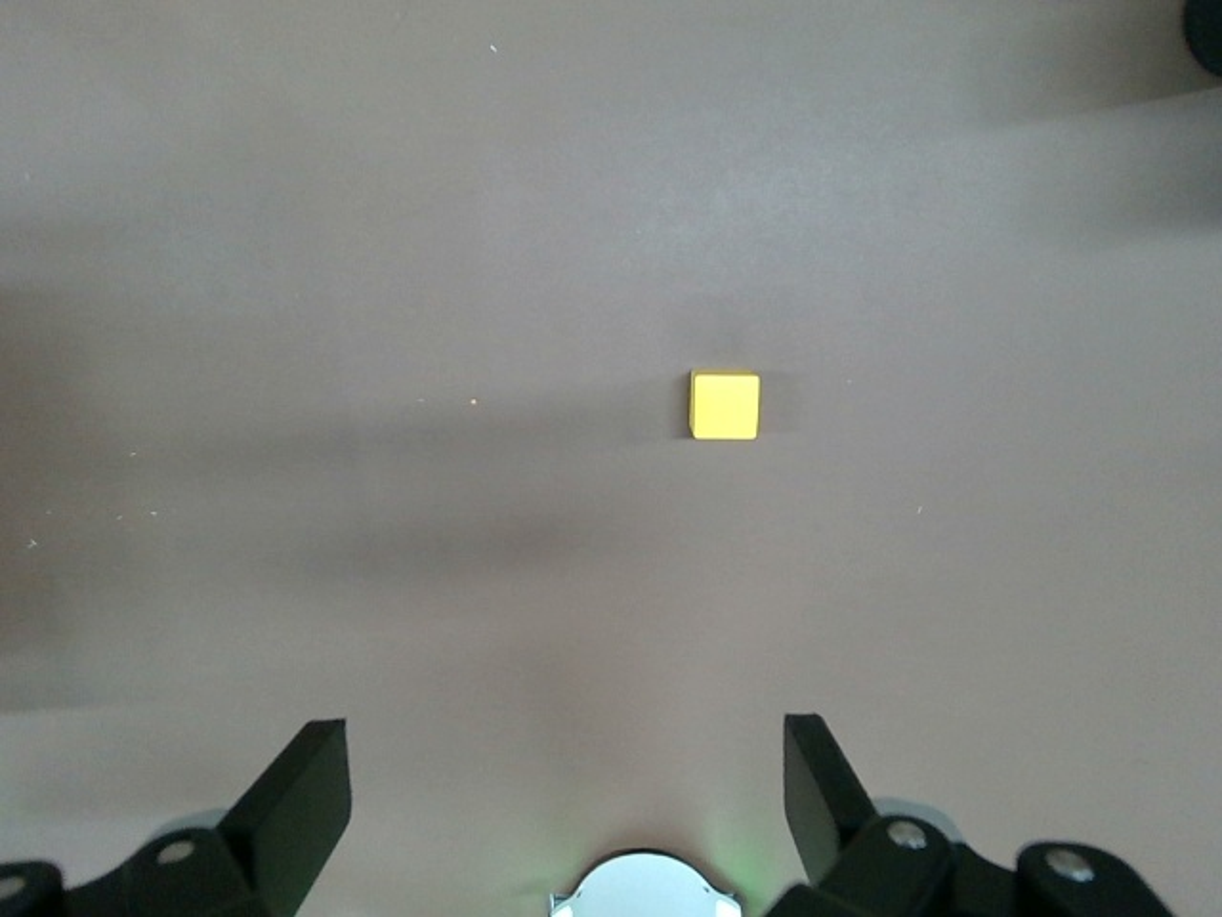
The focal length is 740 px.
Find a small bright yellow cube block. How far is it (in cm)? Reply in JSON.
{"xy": [722, 392], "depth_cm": 56.7}
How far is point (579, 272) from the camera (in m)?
0.60
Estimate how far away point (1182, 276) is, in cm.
57.6
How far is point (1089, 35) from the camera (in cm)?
54.1
